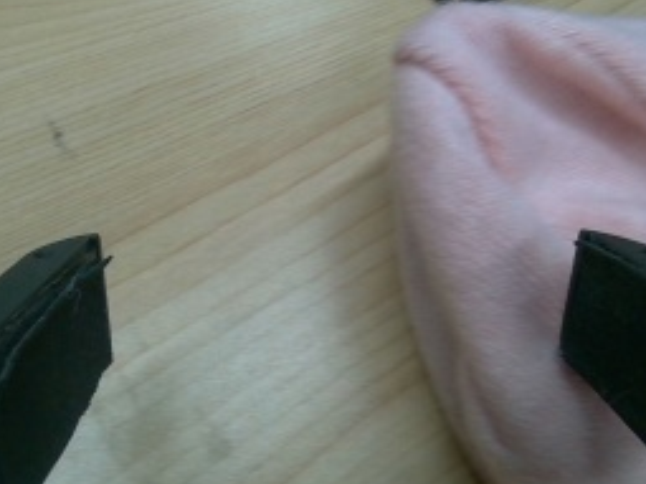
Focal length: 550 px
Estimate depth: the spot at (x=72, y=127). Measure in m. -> 0.162 m
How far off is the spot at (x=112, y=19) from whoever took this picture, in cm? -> 18.4 cm
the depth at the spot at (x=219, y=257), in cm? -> 15.1 cm
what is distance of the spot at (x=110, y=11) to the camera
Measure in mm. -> 185 mm
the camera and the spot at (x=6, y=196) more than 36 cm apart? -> No
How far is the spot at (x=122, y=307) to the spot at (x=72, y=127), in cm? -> 6.2 cm
